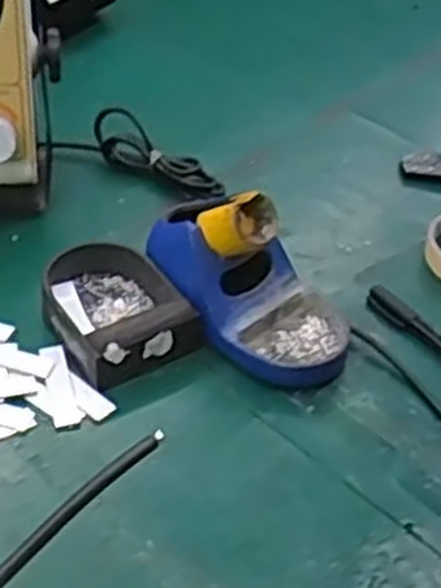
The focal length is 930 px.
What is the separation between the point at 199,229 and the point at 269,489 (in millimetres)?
165

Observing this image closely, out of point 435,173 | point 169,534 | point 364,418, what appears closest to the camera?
point 169,534

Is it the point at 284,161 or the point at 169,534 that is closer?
the point at 169,534

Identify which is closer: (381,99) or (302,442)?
(302,442)

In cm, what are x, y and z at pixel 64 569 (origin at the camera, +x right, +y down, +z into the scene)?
(-7.9, 14.0, 47.7)

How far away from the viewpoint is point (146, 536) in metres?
0.496

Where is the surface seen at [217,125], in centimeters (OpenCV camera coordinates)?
(-0.2, -14.3, 79.2)

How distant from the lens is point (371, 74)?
32.63 inches

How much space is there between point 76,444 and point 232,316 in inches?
4.88

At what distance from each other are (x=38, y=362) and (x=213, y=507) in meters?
0.147

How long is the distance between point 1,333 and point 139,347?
0.092 m

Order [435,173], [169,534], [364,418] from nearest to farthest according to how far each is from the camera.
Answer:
[169,534] → [364,418] → [435,173]

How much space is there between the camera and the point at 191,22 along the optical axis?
2.946ft

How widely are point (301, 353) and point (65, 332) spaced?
14.7 centimetres

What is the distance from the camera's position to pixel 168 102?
0.819m

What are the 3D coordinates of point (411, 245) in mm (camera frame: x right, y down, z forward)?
(142, -36, 685)

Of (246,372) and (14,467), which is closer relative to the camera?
(14,467)

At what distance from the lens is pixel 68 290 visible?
1.974ft

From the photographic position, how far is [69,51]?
872mm

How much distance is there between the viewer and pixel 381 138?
775 mm

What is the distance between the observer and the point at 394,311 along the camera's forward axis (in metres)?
0.626

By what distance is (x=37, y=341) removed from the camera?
1.928ft

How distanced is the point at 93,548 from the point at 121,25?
564mm
